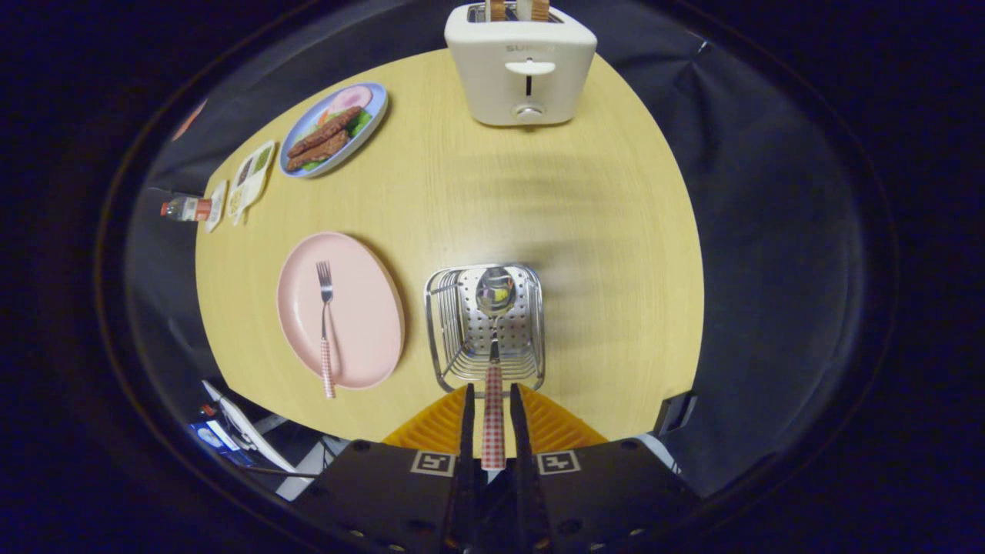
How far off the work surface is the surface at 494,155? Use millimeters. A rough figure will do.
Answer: approx. 0 millimetres
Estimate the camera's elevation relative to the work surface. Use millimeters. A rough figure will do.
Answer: approx. 260 millimetres
